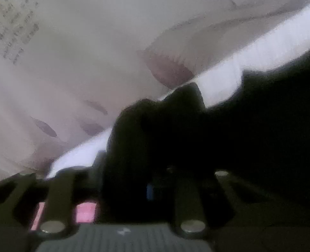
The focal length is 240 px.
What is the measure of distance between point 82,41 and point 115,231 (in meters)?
0.297

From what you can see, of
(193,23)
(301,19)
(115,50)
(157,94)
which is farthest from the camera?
(157,94)

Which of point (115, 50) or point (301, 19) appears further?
point (115, 50)

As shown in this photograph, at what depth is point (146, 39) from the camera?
0.294 metres

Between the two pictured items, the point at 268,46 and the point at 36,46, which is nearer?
the point at 268,46

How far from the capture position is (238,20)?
25.1cm

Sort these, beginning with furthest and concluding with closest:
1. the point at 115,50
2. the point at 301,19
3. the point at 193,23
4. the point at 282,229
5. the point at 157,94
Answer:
the point at 157,94 → the point at 115,50 → the point at 193,23 → the point at 301,19 → the point at 282,229

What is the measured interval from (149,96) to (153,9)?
14.5cm

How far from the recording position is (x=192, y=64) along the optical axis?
317 millimetres

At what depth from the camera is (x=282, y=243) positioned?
0.056 metres

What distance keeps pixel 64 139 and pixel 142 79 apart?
0.322 m

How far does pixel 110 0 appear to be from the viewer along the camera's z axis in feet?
0.830

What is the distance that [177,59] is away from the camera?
12.37 inches

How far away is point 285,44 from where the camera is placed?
8.46 inches

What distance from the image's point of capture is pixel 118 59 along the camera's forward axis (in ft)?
1.070

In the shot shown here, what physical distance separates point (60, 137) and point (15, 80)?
0.666 ft

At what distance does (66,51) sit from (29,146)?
41.6cm

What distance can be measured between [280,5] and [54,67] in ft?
1.106

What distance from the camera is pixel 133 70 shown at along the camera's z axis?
33.8 cm

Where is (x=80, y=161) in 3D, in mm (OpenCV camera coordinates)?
(-162, 81, 504)

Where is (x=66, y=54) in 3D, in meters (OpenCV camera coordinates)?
(-0.131, -0.106, 0.324)

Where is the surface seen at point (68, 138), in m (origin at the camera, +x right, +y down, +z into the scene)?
(-0.212, 0.032, 0.559)

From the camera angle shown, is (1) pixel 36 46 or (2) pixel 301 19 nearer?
(2) pixel 301 19
